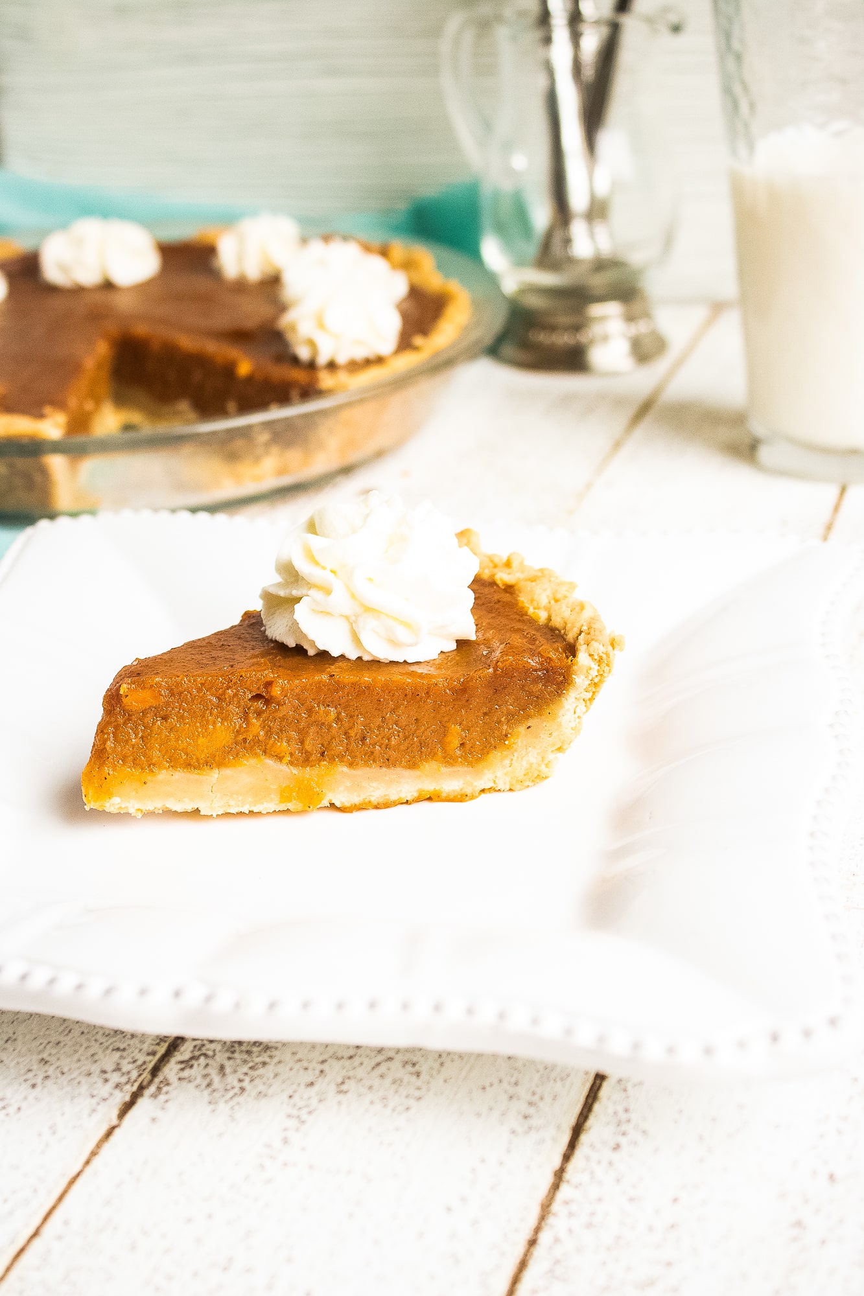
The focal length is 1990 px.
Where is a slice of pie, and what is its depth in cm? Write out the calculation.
Position in the image: (354, 711)
Edges: (90, 762), (611, 665)
Span in the image = √((611 - 90)² + (762 - 665)²) = 530 px
Physical span ≈ 10.9 cm
Depth = focal length · physical span / span in the image = 1990 · 10.9 / 530 = 40.9 cm
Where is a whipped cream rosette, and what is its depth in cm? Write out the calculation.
Position in the image: (341, 303)
Edges: (312, 238), (367, 359)
Span in the image = √((367 - 312)² + (359 - 238)²) = 133 px
Physical span ≈ 3.7 cm
Depth = focal length · physical span / span in the image = 1990 · 3.7 / 133 = 55.4 cm
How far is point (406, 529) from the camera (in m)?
0.409
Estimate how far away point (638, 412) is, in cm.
58.2
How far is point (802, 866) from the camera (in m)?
0.359
